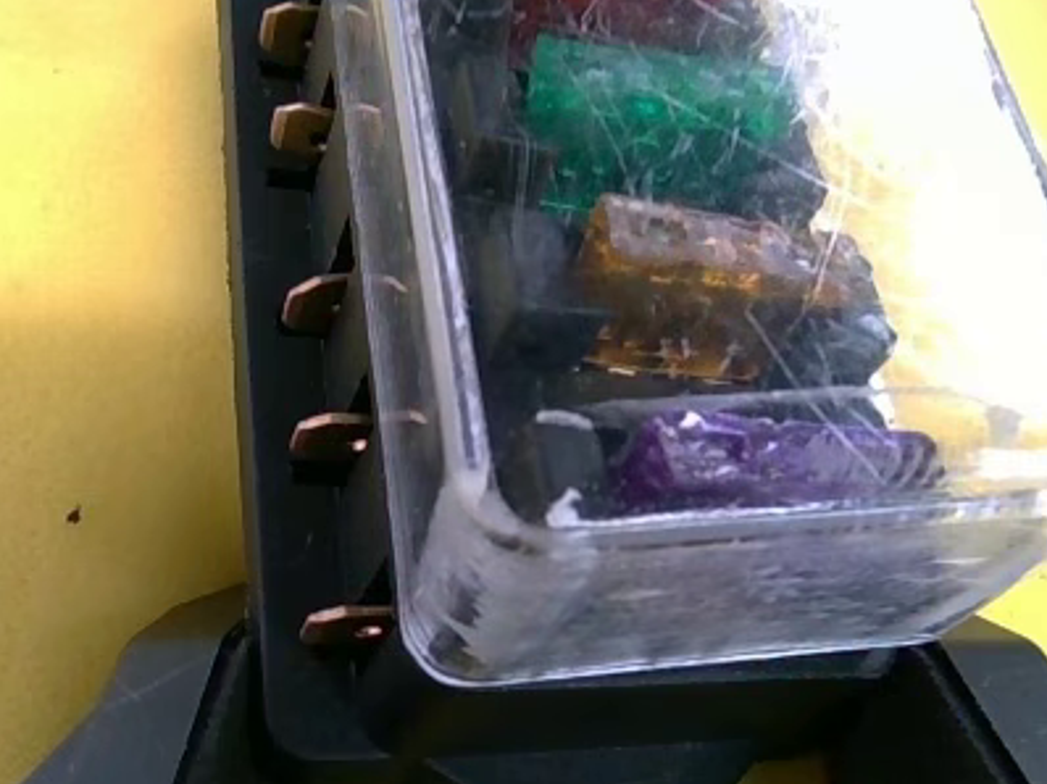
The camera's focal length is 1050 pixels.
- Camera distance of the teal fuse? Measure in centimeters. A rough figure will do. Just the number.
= 8
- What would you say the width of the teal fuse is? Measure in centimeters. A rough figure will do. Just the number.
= 2
